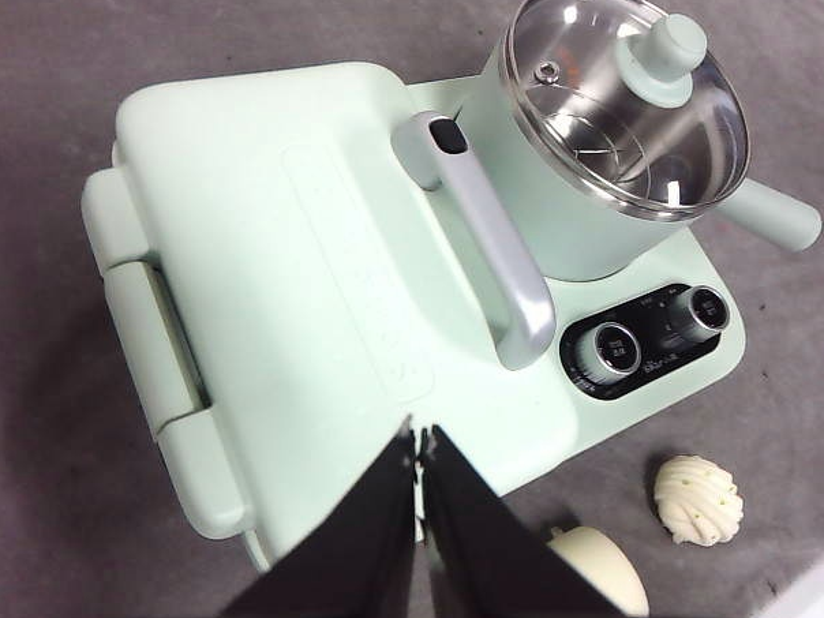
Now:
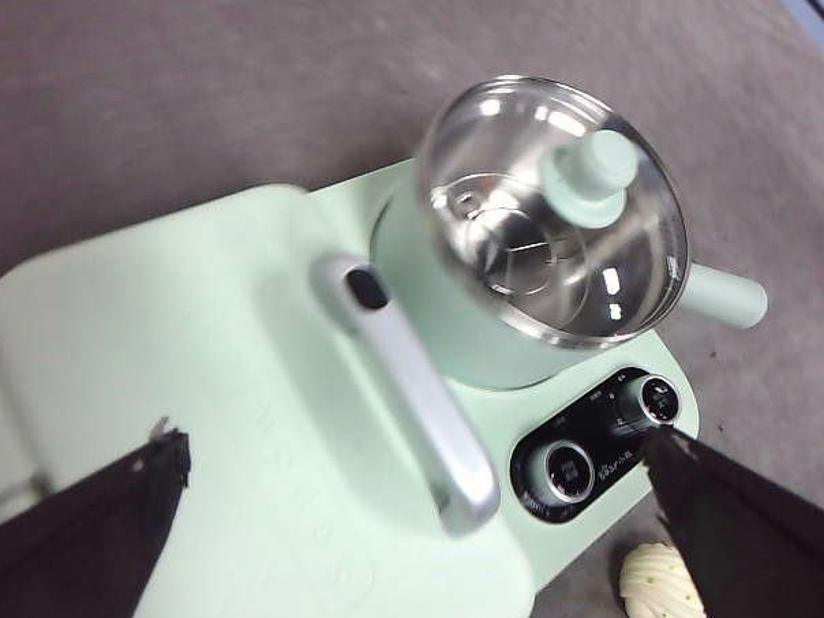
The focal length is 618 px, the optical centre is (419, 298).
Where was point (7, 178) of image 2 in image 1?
[127, 52]
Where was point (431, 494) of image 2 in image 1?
[490, 332]
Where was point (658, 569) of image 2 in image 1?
[694, 474]
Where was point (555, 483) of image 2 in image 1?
[603, 357]
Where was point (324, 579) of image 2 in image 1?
[389, 381]
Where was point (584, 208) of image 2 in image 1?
[655, 87]
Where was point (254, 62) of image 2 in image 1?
out of view
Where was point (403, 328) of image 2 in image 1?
[479, 173]
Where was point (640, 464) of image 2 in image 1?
[684, 367]
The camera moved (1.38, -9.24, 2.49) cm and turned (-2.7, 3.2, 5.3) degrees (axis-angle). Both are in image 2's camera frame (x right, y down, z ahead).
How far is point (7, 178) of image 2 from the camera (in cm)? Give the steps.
Match in image 1: (127, 52)
Lens distortion: small
With the camera's turn undone = (127, 52) rotated by (2.7, -3.2, -5.3) degrees = (53, 41)
Shift in y = 41 - 178 = -137 px
Pixels from centre = 41 - 298 = -257 px
Depth = (focal length * move down - pixels from centre * move ahead) / shift = (618 * (-9.24) - (-257) * 2.49) / (-137) = (-5710.32 - (-639.93)) / (-137) = -5070.39 / (-137) = 37.0 cm
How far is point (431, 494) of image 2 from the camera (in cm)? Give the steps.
Match in image 1: (490, 332)
Lens distortion: small
With the camera's turn undone = (490, 332) rotated by (2.7, -3.2, -5.3) degrees = (457, 298)
Shift in y = 298 - 494 = -196 px
Pixels from centre = 298 - 298 = 0 px
Depth = (focal length * move down - pixels from centre * move ahead) / shift = (618 * (-9.24) - 0 * 2.49) / (-196) = (-5710.32 - 0) / (-196) = -5710.32 / (-196) = 29.1 cm
